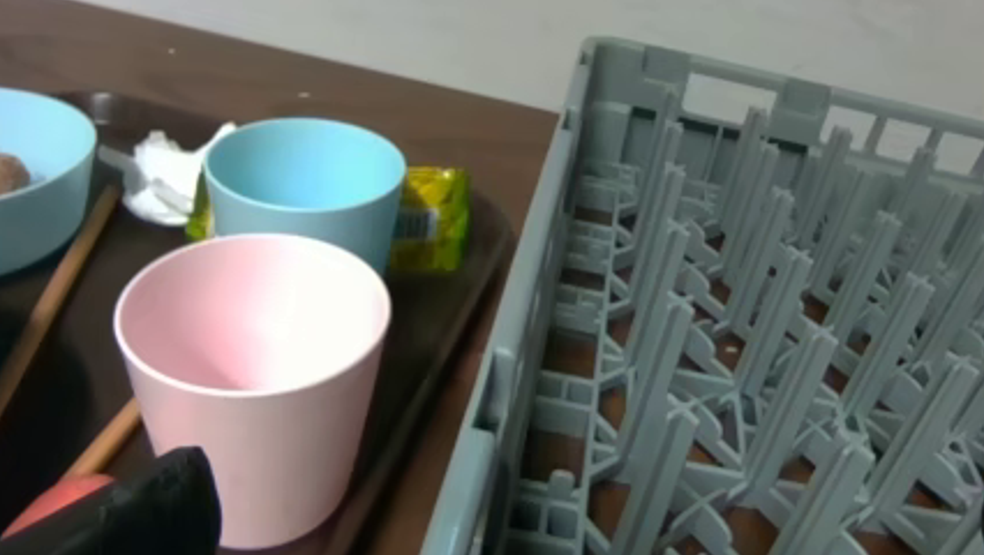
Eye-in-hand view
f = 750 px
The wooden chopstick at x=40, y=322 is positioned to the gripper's left.
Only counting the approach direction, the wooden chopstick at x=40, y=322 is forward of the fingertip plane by 18.8 cm.
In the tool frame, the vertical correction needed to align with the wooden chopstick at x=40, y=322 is 8.7 cm down.
